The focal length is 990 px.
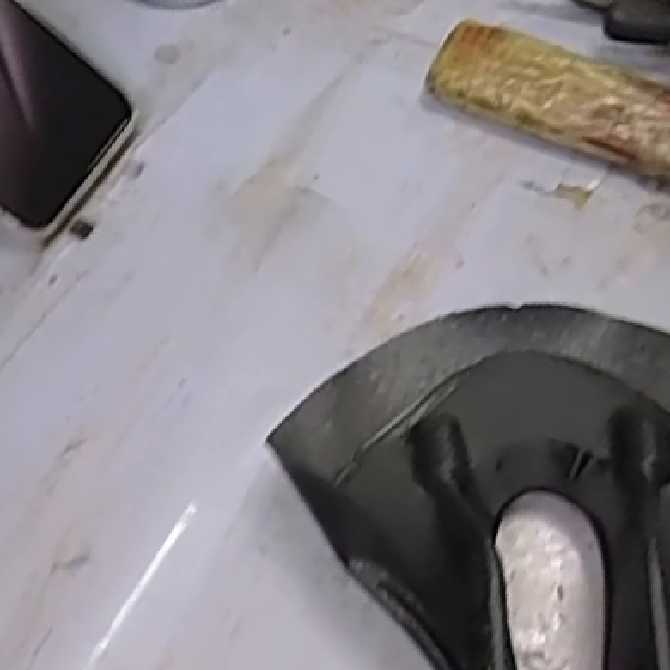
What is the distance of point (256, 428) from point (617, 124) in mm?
184

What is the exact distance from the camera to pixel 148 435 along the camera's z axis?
351 mm

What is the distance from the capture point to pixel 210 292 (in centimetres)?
37.7

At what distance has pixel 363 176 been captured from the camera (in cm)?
40.2

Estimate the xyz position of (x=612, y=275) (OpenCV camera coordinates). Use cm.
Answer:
(10.5, -2.1, 37.4)

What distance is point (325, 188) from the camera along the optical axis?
1.307ft

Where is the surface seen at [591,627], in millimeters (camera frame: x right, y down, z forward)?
(83, 95, 311)

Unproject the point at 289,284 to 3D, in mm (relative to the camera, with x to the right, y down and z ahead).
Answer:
(-17, -18, 379)

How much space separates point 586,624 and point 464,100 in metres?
0.212

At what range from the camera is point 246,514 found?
1.095ft

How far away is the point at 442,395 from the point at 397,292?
0.180ft

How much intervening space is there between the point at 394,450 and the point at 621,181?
152 mm

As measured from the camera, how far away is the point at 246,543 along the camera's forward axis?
0.329 metres

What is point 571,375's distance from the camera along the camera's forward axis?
1.109 ft

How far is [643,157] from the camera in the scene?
38.8cm

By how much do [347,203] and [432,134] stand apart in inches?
1.96

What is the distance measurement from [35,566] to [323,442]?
10.8cm

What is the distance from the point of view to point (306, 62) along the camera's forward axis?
1.426 feet
